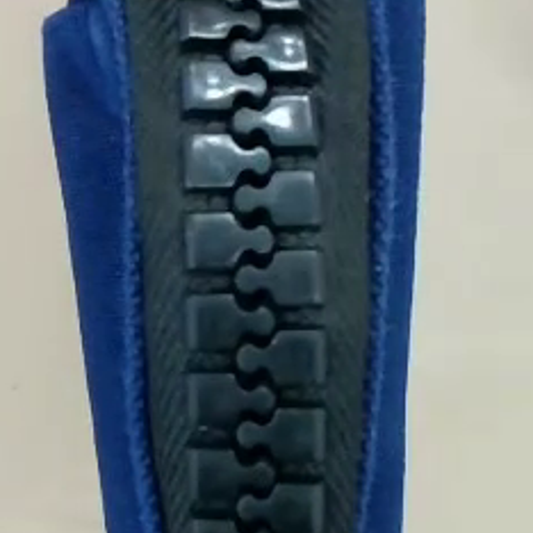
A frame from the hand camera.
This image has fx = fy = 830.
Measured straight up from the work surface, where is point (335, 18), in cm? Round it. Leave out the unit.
32
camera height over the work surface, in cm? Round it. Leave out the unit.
40
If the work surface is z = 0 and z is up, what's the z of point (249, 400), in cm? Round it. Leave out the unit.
33
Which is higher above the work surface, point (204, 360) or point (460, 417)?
point (204, 360)
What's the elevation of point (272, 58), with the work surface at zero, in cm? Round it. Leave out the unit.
32
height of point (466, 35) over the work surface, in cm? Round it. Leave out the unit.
0
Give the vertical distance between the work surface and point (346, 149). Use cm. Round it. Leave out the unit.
32
